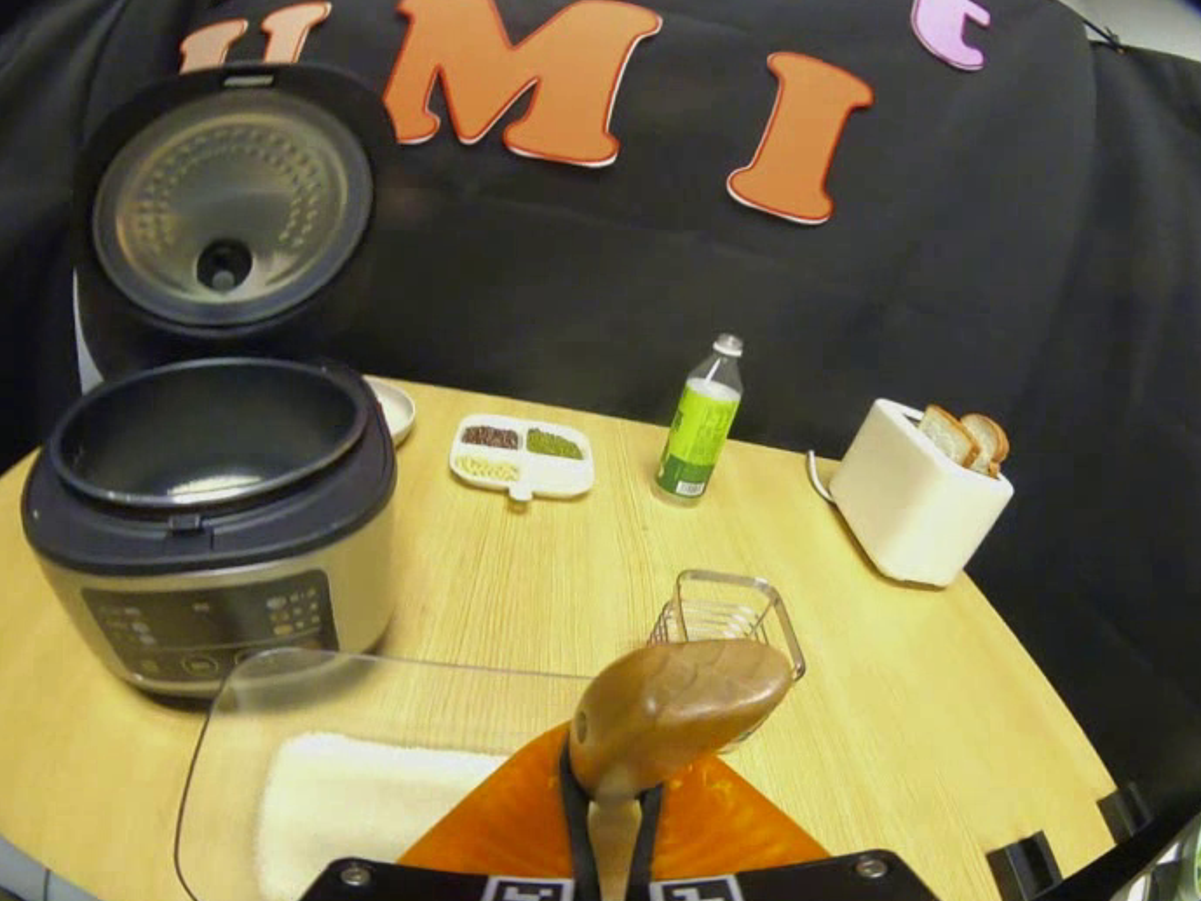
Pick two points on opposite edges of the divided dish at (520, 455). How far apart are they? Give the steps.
Physical size ≈ 17.2 cm
Edges: (449, 449), (594, 470)
Apparent size = sqrt((594 - 449)^2 + (470 - 449)^2) = 147 px
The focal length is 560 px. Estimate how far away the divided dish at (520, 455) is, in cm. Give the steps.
Depth = focal length * physical size / apparent size = 560 * 17.2 / 147 = 65.5 cm
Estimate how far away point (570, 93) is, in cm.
58.2
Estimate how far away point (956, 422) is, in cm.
55.5
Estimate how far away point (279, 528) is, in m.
0.229
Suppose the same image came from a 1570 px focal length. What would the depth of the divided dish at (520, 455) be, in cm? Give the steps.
Depth = focal length * physical size / apparent size = 1570 * 17.2 / 147 = 183.7 cm
